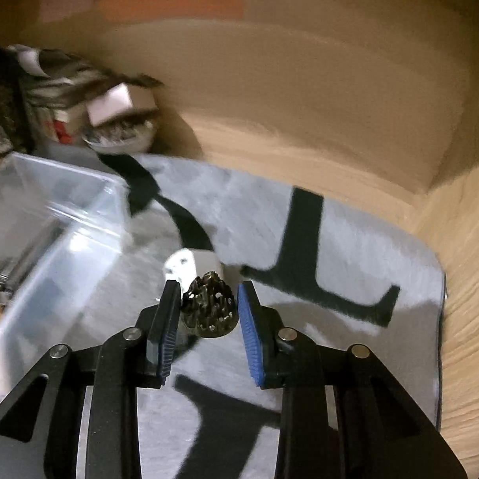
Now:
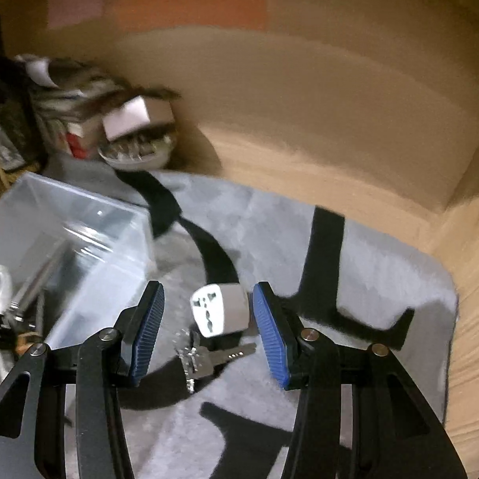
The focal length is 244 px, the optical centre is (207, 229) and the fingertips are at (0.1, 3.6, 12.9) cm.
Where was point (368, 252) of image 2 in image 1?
[349, 229]
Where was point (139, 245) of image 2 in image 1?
[117, 219]
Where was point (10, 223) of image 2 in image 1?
out of view
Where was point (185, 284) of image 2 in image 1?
[160, 256]
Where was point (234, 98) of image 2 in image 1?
[213, 85]
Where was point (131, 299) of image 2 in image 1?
[107, 270]
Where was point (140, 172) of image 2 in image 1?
[121, 155]
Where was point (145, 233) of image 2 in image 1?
[123, 208]
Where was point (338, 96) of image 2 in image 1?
[313, 80]
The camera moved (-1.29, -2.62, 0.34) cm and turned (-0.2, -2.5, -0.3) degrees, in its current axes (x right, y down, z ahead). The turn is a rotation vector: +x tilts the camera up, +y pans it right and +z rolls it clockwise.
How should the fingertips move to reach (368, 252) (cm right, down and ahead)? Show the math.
Same point in image 1: (349, 229)
Lens distortion: too large to triangulate
Estimated depth ≈ 23.8 cm
Right of the camera ≈ 18.8 cm
Down from the camera ≈ 2.6 cm
Offset = (right, down, depth) - fingertips = (18.8, 2.6, 23.8) - (0.1, 3.6, 12.9) = (18.7, -1.0, 10.9) cm
Would closing now pinch that exact spot? no
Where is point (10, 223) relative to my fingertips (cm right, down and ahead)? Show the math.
Same point in image 1: out of view, so can't triangulate
Estimated depth ≈ 19.9 cm
Right of the camera ≈ -21.2 cm
Down from the camera ≈ -0.7 cm
Offset = (right, down, depth) - fingertips = (-21.2, -0.7, 19.9) - (0.1, 3.6, 12.9) = (-21.3, -4.3, 7.0) cm
Would closing now pinch that exact spot? no
